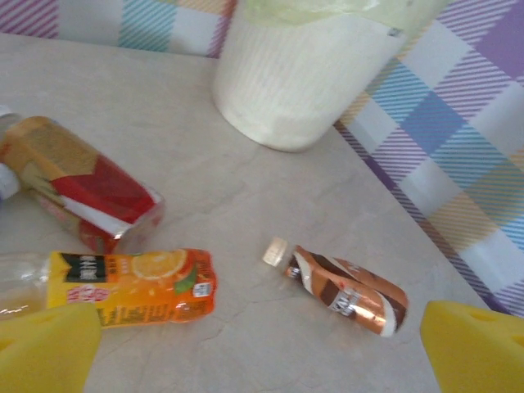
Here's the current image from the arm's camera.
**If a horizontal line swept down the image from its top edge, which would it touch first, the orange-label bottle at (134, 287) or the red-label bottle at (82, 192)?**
the red-label bottle

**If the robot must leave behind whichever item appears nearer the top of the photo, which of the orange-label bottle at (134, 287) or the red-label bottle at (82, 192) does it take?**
the orange-label bottle

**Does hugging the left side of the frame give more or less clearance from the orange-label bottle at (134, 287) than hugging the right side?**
less

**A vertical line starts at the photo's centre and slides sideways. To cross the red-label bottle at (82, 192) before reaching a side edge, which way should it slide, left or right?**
left

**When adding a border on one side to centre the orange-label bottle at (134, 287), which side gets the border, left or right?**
left

